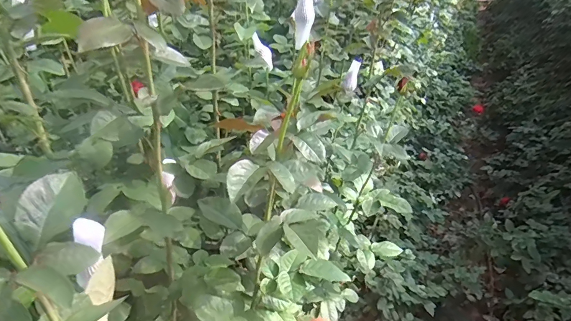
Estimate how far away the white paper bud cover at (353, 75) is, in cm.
88.7
